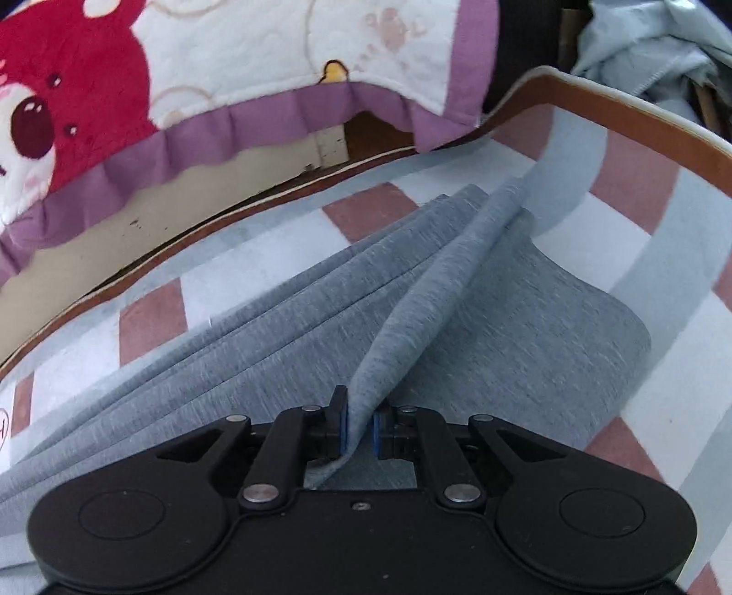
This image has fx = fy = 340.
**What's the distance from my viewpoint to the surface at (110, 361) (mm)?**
about 215 mm

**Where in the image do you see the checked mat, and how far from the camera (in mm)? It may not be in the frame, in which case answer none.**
(632, 154), 176 mm

